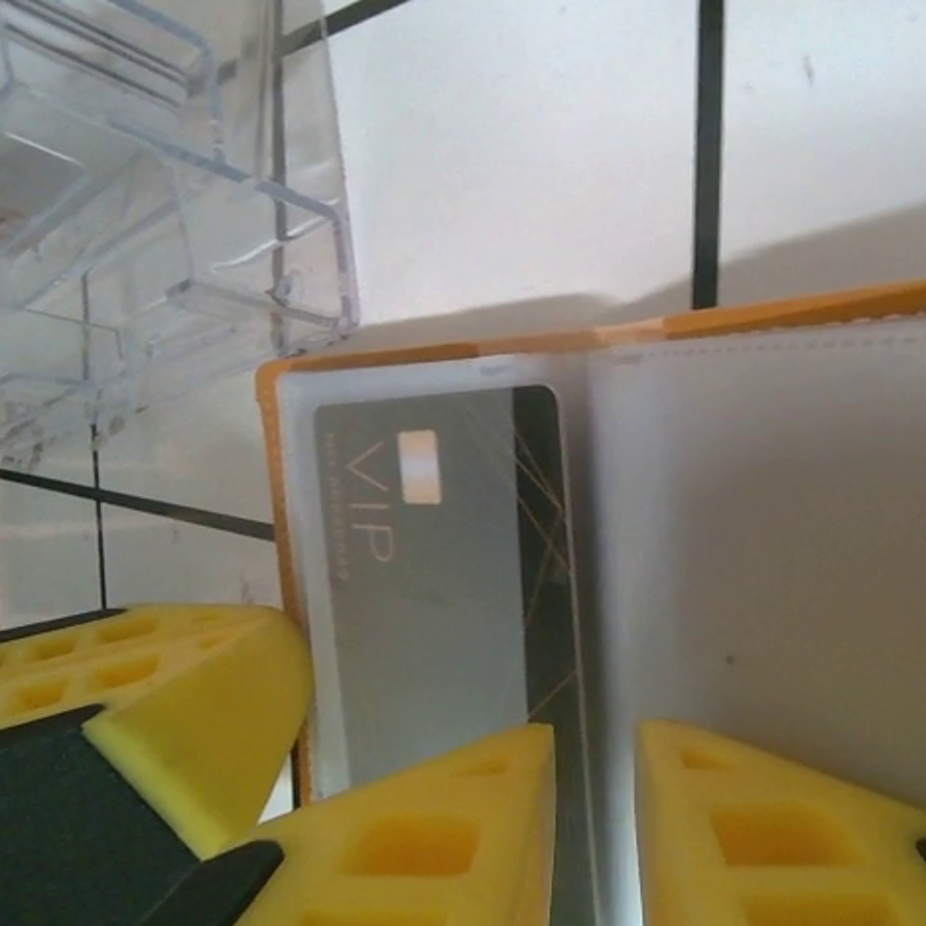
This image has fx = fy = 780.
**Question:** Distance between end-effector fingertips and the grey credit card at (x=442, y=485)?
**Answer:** 0.042 meters

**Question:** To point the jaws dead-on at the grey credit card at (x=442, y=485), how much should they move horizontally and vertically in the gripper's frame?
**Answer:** left by 0.021 meters / up by 0.023 meters

